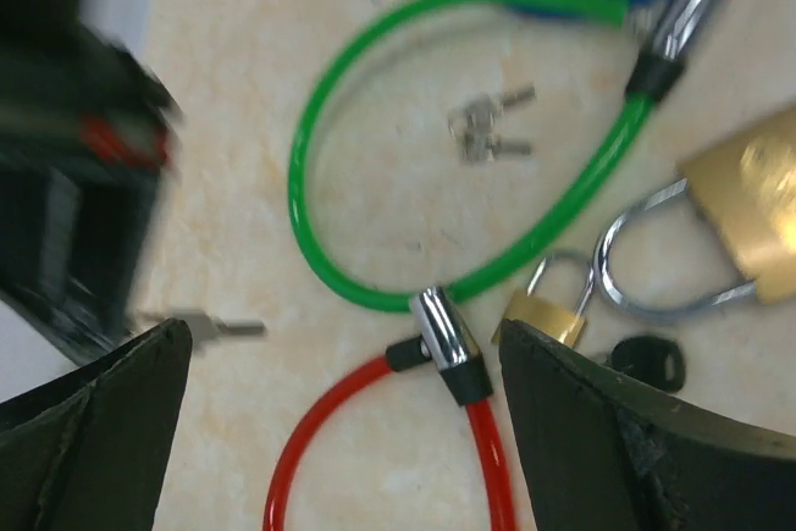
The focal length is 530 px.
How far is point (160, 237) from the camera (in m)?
0.51
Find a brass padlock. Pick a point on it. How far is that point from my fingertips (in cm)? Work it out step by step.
Where the fingertips would meet: at (344, 336), depth ~ 14.9 cm
Brass padlock: at (768, 182), depth ~ 19.8 cm
Ahead = object depth - fingertip depth = 19.8 - 14.9 = 4.9 cm
Right of the fingertips ~ 16.1 cm
Down from the fingertips ~ -5.2 cm
Distance = sqrt(ahead**2 + right**2 + down**2) = sqrt(4.9**2 + 16.1**2 + (-5.2)**2) = 17.6 cm
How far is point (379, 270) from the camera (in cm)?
33.1
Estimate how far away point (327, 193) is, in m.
0.37
